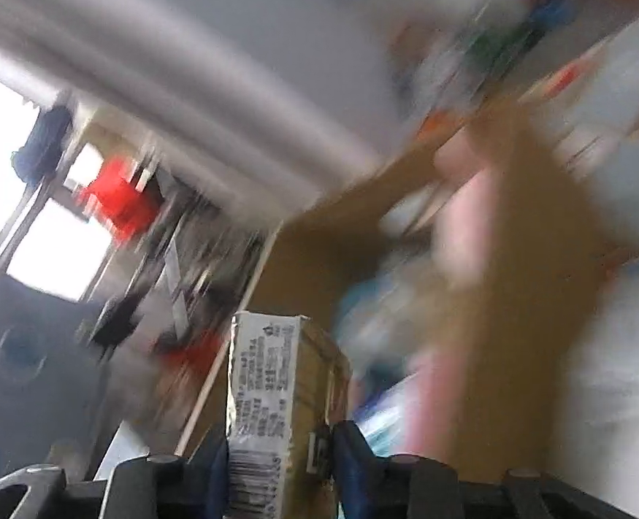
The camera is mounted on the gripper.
Query: Which of the open cardboard box at column 528, row 314 and the spot at column 439, row 47 is at the front, depth-wise?
Result: the open cardboard box at column 528, row 314
